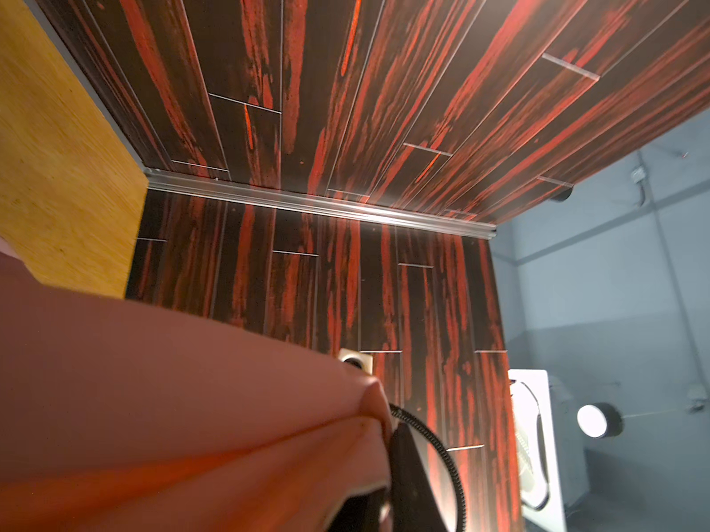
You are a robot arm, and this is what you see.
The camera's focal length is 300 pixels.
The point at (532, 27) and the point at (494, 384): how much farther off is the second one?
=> 44.3 centimetres
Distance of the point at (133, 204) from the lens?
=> 62.4 centimetres
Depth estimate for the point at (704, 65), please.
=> 38.3 centimetres
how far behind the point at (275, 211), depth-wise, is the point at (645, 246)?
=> 131.6 centimetres
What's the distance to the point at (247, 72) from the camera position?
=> 45.9 centimetres
